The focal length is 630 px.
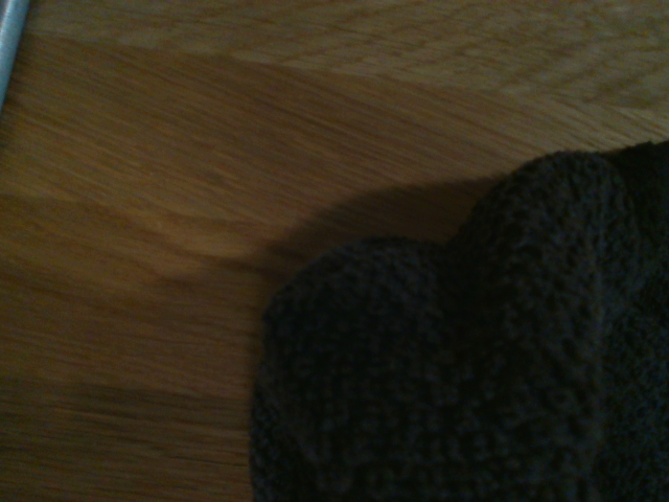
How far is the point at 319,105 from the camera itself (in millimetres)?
197

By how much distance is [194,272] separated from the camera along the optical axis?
185 millimetres

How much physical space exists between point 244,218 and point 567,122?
105 mm

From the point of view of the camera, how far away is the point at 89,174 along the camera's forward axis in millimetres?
190

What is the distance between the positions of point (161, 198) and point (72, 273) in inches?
1.30

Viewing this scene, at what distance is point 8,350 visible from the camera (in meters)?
0.179

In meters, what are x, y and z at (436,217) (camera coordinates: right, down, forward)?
(0.030, -0.008, 0.192)

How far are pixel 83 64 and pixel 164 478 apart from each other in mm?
125

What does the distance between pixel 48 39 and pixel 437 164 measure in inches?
4.96

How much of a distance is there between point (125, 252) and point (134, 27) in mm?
71

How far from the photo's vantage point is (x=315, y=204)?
0.191 m

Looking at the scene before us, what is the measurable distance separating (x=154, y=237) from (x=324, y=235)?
0.164 ft

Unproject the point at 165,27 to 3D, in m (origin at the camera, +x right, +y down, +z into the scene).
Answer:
(-0.053, -0.068, 0.200)

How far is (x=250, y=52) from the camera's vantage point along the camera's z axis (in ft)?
0.655

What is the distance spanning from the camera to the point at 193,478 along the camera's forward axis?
6.85 inches

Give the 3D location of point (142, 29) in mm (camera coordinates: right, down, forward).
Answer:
(-60, -67, 199)

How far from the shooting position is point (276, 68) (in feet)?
0.653

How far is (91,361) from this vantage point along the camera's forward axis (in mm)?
179
